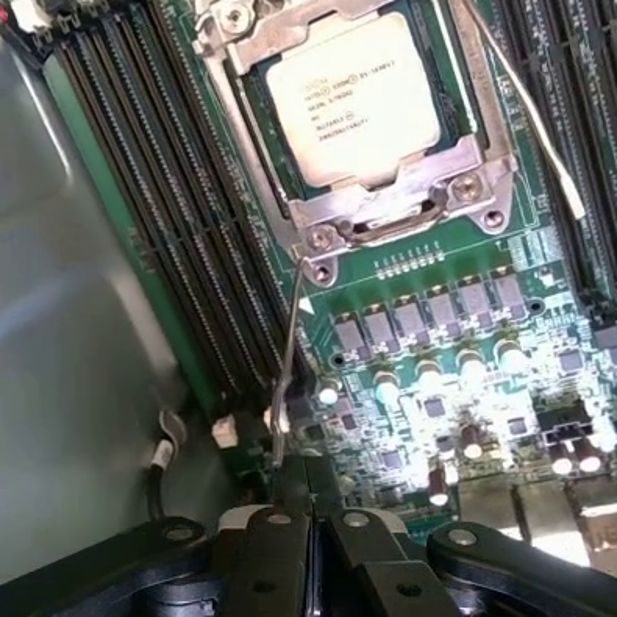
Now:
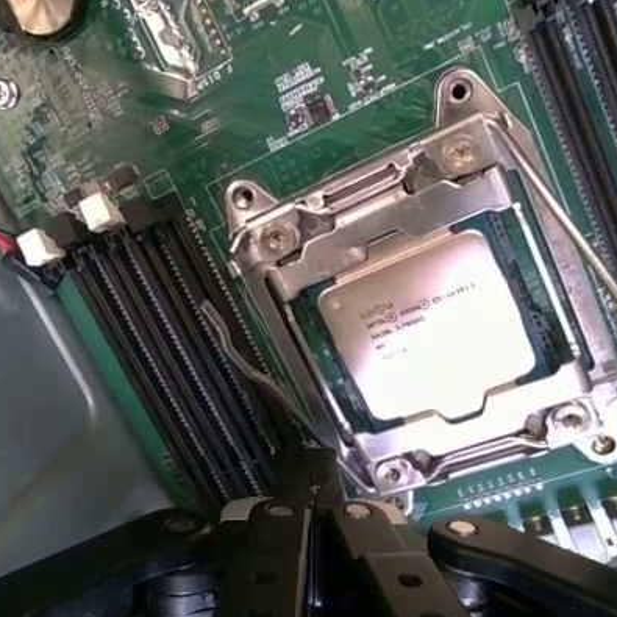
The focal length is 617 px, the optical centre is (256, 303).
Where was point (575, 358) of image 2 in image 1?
[473, 134]
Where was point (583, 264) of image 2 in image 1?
[485, 51]
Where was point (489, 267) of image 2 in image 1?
[408, 47]
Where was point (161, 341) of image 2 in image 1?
[132, 116]
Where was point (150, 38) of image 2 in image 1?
out of view
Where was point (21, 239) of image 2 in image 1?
[15, 4]
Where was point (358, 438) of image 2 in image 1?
[292, 205]
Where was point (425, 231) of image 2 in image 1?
[357, 12]
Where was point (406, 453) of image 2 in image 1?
[332, 219]
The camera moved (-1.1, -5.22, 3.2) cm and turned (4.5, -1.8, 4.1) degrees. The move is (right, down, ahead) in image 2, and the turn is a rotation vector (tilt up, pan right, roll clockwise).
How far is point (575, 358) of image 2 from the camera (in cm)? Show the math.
In image 1: (473, 134)
Lens distortion: small
Corrected for the turn = (473, 134) rotated by (-4.5, 1.8, -4.1) degrees = (480, 168)
Shift in y = 168 - 358 = -190 px
Pixels from centre = 168 - 303 = -135 px
Depth = (focal length * move down - pixels from centre * move ahead) / shift = (617 * (-5.22) - (-135) * 3.2) / (-190) = (-3220.74 - (-432)) / (-190) = -2788.74 / (-190) = 14.7 cm
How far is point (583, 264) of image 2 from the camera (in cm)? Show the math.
In image 1: (485, 51)
Lens distortion: small
Corrected for the turn = (485, 51) rotated by (-4.5, 1.8, -4.1) degrees = (484, 87)
Shift in y = 87 - 264 = -177 px
Pixels from centre = 87 - 303 = -216 px
Depth = (focal length * move down - pixels from centre * move ahead) / shift = (617 * (-5.22) - (-216) * 3.2) / (-177) = (-3220.74 - (-691.2)) / (-177) = -2529.54 / (-177) = 14.3 cm
